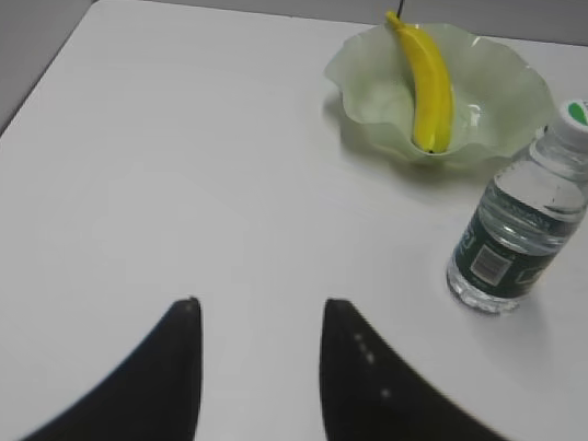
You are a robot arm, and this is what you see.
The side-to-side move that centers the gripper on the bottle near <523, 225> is 167 mm to the right.
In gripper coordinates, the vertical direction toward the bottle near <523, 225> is down.
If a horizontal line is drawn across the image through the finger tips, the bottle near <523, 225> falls above it.
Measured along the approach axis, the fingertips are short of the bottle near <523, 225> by 210 mm.
